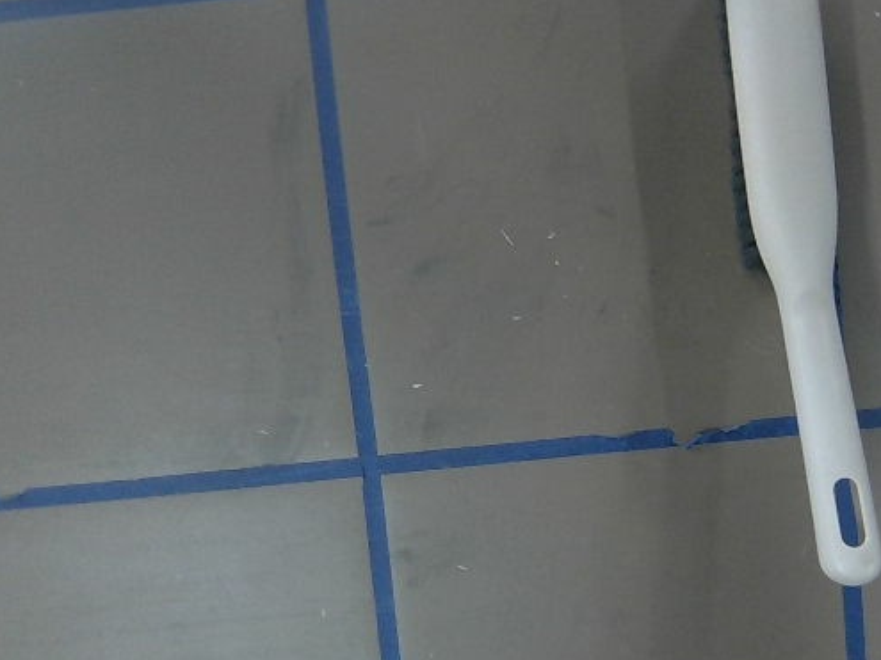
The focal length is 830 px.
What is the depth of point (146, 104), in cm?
39.9
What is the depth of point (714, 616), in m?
0.423
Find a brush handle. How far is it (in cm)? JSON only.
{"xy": [819, 376], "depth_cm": 34.7}
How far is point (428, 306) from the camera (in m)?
0.409
